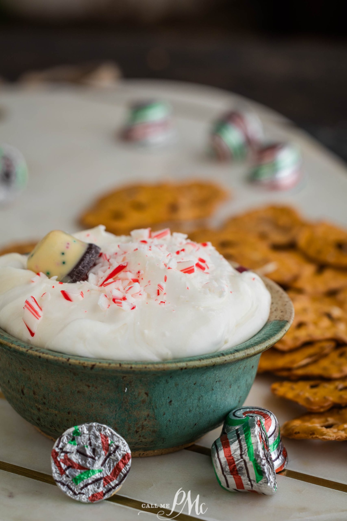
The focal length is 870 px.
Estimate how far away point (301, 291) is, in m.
0.429
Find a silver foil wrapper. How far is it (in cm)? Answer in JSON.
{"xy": [244, 459], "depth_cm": 28.3}
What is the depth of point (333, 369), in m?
0.356
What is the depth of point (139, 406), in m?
0.289
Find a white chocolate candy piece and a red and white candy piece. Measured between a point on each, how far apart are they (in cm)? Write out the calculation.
White chocolate candy piece: at (63, 257), depth ~ 31.1 cm
Red and white candy piece: at (32, 314), depth ~ 28.7 cm
Offset across the image ~ 2.1 cm
Depth offset = 31.1 - 28.7 = 2.4 cm
Straight-line distance = sqrt(offset across the image**2 + depth offset**2) = sqrt(2.1**2 + 2.4**2) = 3.2 cm
